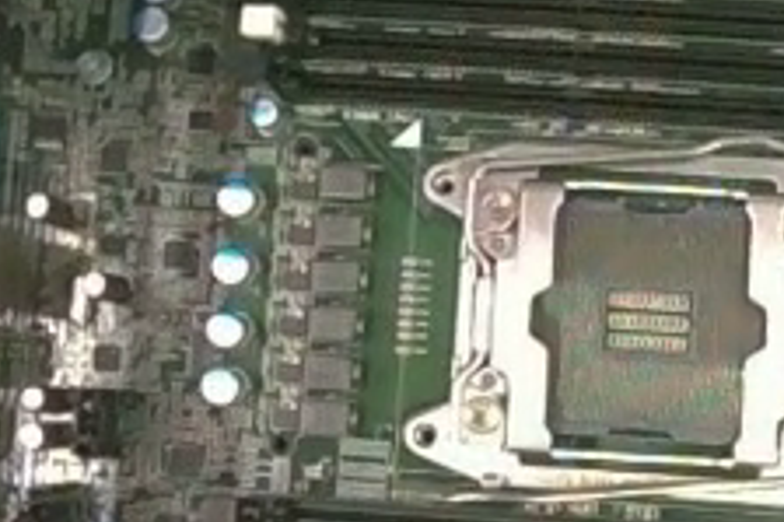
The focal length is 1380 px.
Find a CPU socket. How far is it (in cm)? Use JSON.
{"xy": [649, 296], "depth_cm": 30.4}
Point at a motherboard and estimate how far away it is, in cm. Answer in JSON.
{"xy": [540, 341], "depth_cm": 30.3}
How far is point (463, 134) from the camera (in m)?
0.310
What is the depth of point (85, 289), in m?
0.308
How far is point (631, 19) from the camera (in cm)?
30.8
